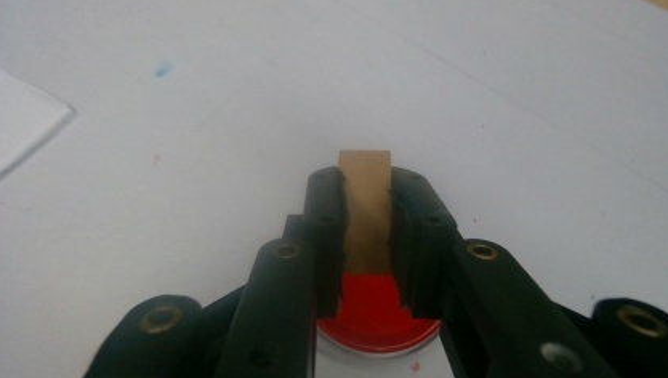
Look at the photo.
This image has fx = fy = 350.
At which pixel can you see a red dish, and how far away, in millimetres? (374, 309), 149 millimeters
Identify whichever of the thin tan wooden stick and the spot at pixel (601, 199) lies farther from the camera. The spot at pixel (601, 199).
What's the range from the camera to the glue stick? Not in view.
